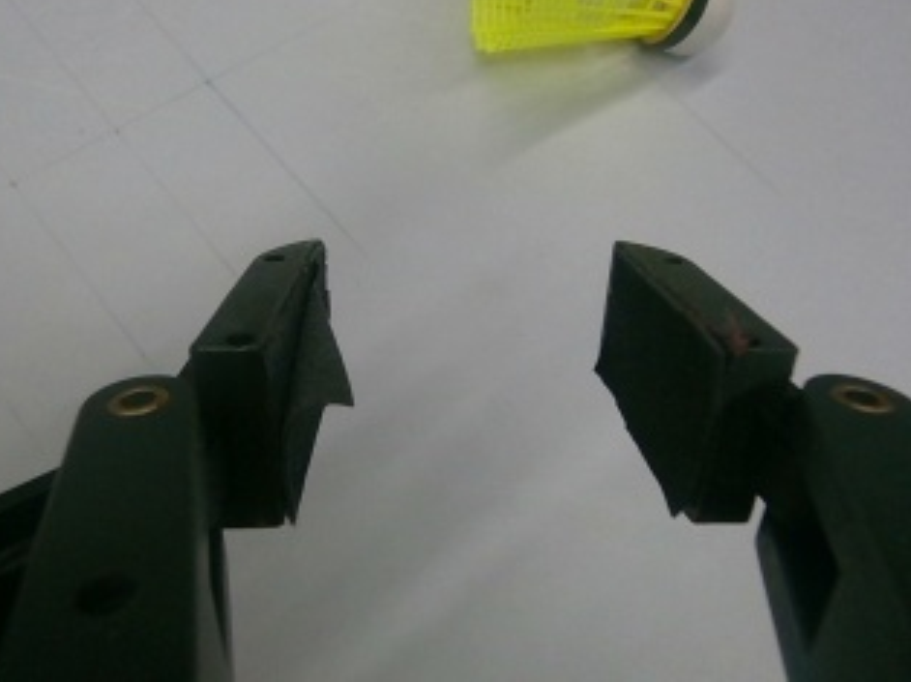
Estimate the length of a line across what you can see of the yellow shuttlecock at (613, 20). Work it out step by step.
True size ≈ 8.0 cm
Edges: (474, 20), (726, 20)
Apparent size = 726 - 474 = 252 px
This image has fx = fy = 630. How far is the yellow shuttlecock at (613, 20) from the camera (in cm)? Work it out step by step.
Distance = focal length × true size / apparent size = 630 × 8.0 / 252 = 20.0 cm
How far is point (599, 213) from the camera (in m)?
0.19
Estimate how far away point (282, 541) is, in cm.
14.6
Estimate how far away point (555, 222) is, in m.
0.19
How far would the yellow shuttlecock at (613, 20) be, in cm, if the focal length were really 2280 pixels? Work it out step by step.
Distance = focal length × true size / apparent size = 2280 × 8.0 / 252 = 72.4 cm
